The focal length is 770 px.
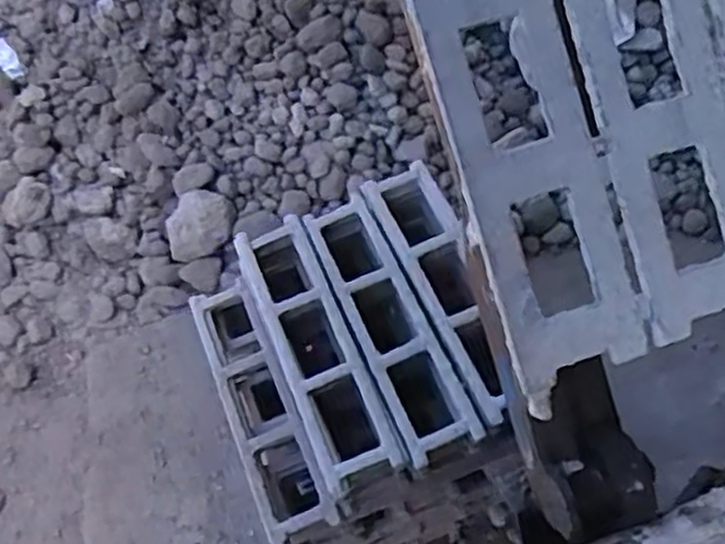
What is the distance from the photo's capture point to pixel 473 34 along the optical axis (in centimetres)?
48.7

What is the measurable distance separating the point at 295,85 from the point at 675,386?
3.554 feet

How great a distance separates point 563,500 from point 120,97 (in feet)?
5.46

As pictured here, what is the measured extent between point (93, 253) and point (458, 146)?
154.7 cm

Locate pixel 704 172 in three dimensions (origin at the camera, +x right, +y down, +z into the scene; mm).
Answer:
(236, -69, 529)

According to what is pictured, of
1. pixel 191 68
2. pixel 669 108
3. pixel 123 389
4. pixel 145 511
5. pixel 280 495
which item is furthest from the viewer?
pixel 191 68

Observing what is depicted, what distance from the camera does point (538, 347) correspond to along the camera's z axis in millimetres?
506

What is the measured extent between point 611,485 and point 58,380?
4.833 feet

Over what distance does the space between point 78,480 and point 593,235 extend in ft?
4.41

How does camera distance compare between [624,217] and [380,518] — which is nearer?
[624,217]

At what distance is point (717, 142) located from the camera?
1.742 ft

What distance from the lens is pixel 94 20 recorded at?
75.92 inches

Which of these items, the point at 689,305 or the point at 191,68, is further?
the point at 191,68

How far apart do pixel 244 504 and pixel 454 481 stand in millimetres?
580

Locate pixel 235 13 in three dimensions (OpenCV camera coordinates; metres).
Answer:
(-0.311, -0.631, 1.875)

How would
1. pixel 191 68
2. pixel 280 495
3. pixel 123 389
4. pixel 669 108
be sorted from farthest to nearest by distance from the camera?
pixel 191 68 > pixel 123 389 > pixel 280 495 > pixel 669 108

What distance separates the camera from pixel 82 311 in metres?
1.82

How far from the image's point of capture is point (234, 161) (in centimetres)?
181.1

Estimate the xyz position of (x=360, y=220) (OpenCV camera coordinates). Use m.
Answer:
(-0.002, -0.074, 1.095)

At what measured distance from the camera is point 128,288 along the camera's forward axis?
1.81m

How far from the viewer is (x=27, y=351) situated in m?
1.80

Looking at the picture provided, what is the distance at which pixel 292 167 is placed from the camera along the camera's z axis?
1.82 meters
